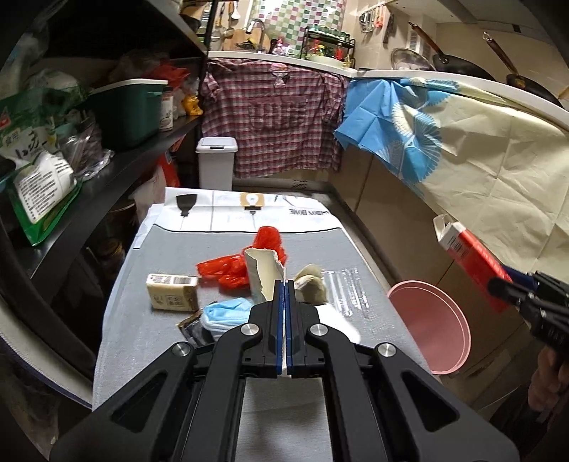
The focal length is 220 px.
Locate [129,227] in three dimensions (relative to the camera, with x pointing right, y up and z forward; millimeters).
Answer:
(-423, 11, 488)

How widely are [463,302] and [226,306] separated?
61.7 cm

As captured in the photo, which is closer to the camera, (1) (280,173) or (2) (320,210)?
(2) (320,210)

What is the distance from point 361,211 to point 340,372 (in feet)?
3.430

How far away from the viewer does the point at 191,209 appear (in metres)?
0.484

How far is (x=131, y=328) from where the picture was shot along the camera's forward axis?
227 mm

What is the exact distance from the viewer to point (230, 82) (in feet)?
2.985

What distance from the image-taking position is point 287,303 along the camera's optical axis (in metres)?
0.102

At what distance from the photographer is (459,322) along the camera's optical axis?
0.367 m

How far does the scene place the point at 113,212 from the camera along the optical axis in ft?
1.418

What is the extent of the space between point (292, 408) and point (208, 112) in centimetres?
122.1

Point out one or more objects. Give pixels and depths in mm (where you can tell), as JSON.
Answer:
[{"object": "pink bucket", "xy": [433, 327], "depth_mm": 439}, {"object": "torn cream paper wrapper", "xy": [265, 272], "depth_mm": 138}, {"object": "cloth-draped counter", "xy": [479, 160]}, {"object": "blue face mask", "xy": [227, 315], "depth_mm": 256}, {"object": "grey table", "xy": [142, 341], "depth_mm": 219}, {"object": "red plastic bag", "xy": [234, 267], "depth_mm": 309}]

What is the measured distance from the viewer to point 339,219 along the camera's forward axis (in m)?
1.214

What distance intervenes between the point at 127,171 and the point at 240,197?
0.906 ft

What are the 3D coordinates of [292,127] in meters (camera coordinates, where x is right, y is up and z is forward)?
(0.044, 0.579, 1.126)

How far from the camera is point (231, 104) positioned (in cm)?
98.1

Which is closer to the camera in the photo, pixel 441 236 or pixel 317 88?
pixel 441 236

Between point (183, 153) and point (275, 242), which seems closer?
point (275, 242)
